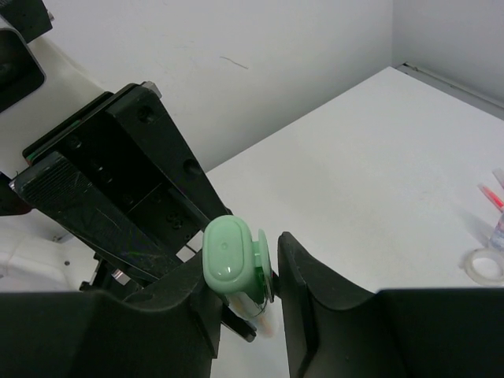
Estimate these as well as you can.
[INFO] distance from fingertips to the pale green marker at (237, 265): 6 cm.
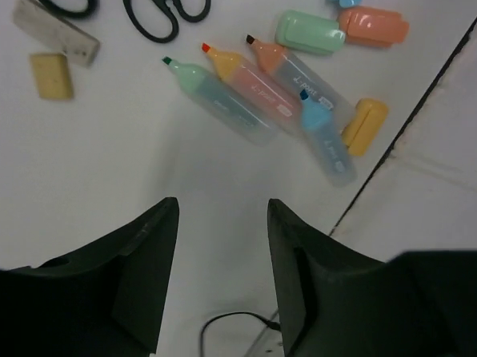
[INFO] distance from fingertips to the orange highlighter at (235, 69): 12 cm.
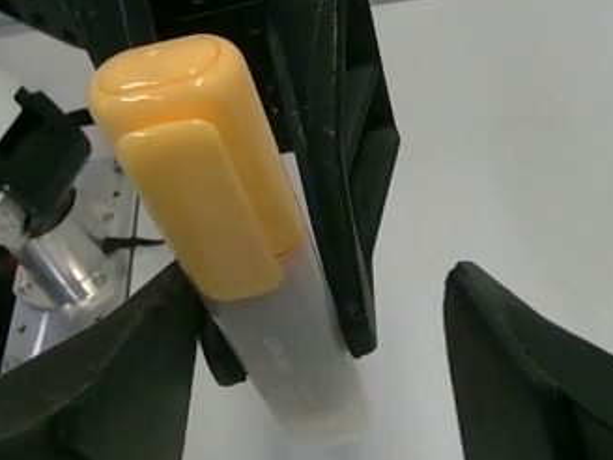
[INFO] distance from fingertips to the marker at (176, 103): 6 cm.
